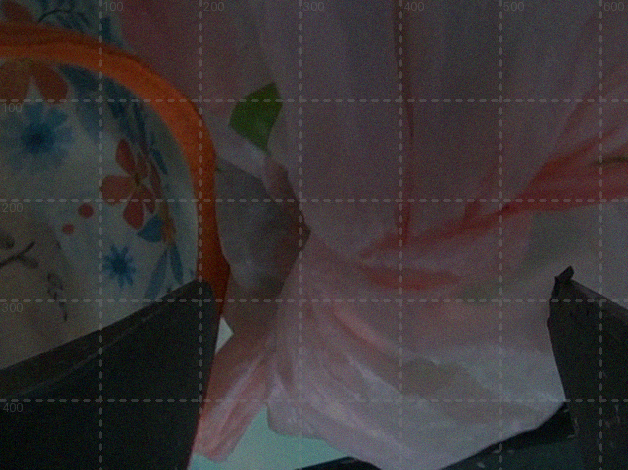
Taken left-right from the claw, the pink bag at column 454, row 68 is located 26 mm right.
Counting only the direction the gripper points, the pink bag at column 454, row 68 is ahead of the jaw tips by 95 mm.
